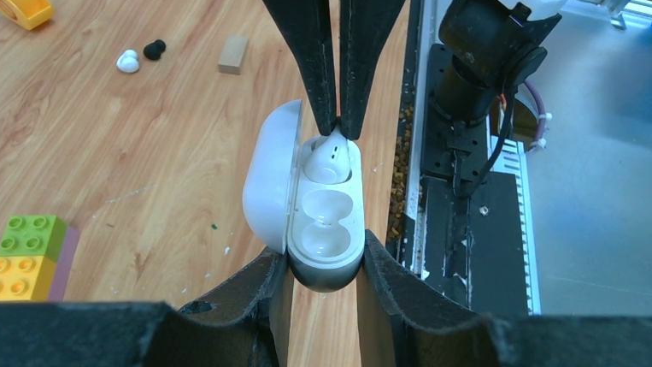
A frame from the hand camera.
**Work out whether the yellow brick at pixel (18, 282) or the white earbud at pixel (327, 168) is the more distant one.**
the yellow brick

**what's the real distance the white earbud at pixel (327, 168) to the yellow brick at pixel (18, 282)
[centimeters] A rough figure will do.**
25 cm

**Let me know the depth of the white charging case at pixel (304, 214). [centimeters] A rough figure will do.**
12 cm

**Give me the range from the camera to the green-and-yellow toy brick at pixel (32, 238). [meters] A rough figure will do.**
0.26 m

